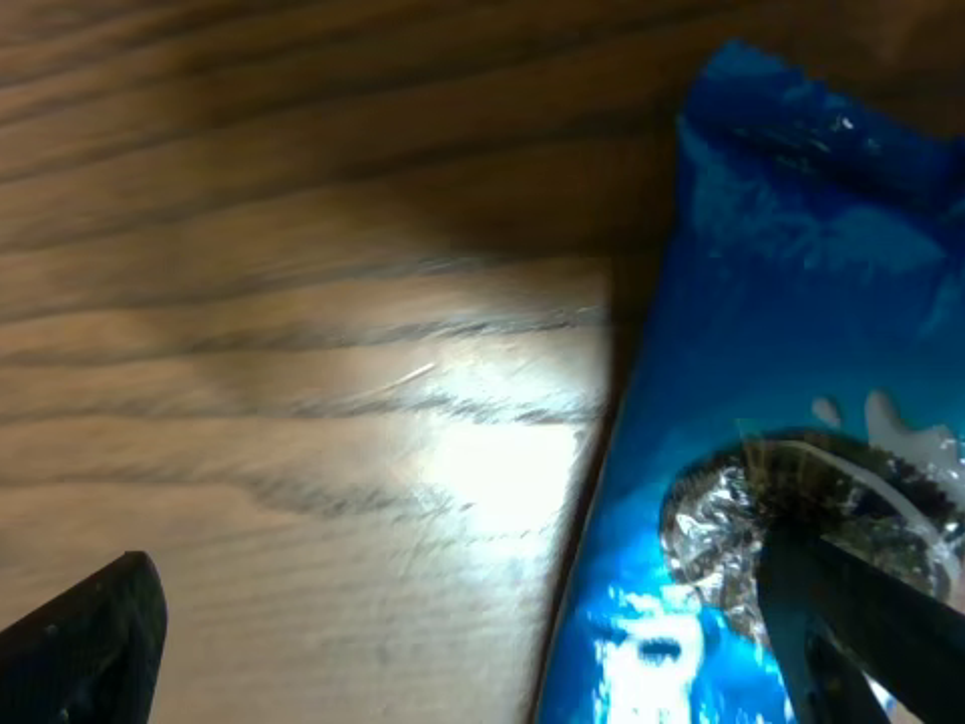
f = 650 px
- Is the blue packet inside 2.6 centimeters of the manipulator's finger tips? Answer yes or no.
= no
